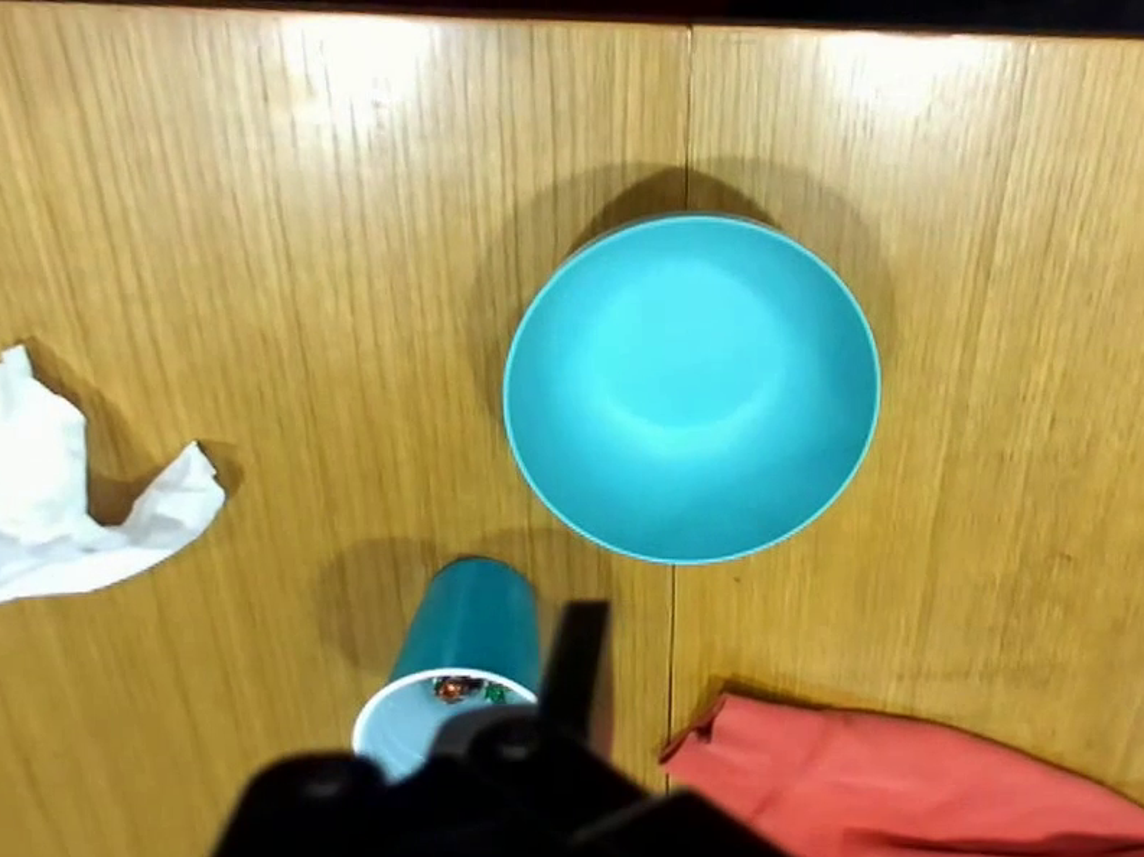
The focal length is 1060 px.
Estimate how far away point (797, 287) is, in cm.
51.4
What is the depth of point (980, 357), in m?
0.574
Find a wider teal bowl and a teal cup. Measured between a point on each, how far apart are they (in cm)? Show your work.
Wider teal bowl: pixel (688, 390), depth: about 55.7 cm
Teal cup: pixel (465, 628), depth: about 54.9 cm
Gap in the image plane: about 17.0 cm
Depth gap = 55.7 - 54.9 = 0.8 cm
Straight-line distance = sqrt(gap in the image plane^2 + depth gap^2) = sqrt(17.0^2 + 0.8^2) = 17.0 cm
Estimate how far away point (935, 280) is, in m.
0.548
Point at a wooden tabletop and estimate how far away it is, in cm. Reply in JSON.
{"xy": [1063, 362], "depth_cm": 58.0}
